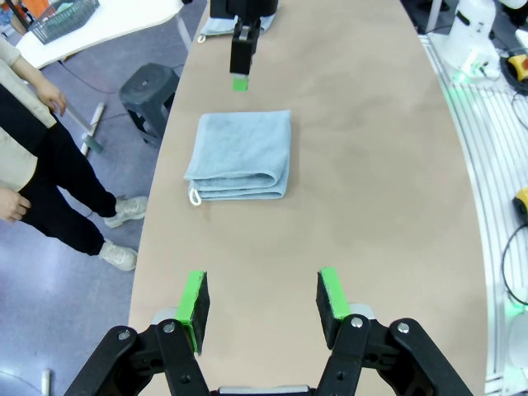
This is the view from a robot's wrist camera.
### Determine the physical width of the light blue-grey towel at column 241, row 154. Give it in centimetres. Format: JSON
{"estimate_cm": 17.7}

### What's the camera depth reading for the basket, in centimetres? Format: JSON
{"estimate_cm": 87.4}

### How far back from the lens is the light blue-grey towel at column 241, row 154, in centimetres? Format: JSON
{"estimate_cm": 52.9}

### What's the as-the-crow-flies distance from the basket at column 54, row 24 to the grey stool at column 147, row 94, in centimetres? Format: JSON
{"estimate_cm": 59.1}

